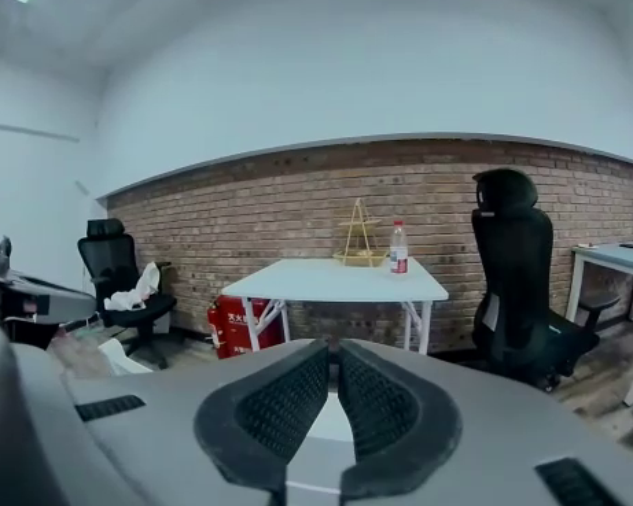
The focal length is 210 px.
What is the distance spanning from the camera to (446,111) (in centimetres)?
83.8

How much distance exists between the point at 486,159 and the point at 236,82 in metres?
1.649

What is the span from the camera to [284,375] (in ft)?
0.268

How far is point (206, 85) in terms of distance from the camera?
1.145 meters

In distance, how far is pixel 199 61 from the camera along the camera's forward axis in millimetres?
1126

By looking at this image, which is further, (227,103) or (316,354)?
(227,103)

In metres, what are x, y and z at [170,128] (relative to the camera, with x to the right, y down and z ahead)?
(-1.138, -0.937, 1.276)

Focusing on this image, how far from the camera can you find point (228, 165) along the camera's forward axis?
1.341 meters

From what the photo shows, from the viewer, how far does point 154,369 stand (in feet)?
4.070

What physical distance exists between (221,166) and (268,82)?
2.136ft

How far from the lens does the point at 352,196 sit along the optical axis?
117.0 centimetres

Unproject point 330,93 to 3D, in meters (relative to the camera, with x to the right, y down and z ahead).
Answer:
(0.066, -0.881, 0.971)

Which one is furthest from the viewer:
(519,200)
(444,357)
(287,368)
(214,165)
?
(214,165)

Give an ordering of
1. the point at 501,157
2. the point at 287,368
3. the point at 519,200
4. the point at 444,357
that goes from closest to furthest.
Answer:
the point at 287,368 → the point at 519,200 → the point at 501,157 → the point at 444,357

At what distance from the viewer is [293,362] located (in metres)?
0.090

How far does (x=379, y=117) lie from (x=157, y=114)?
5.789 feet

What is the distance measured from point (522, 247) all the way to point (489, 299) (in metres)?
0.344

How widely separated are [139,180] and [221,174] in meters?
0.857

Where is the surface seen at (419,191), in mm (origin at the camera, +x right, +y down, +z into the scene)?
(582, -347, 1067)

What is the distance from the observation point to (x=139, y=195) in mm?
1639

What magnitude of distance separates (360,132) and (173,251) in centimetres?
169.1

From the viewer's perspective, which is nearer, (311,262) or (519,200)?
(519,200)

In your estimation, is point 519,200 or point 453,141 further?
point 453,141
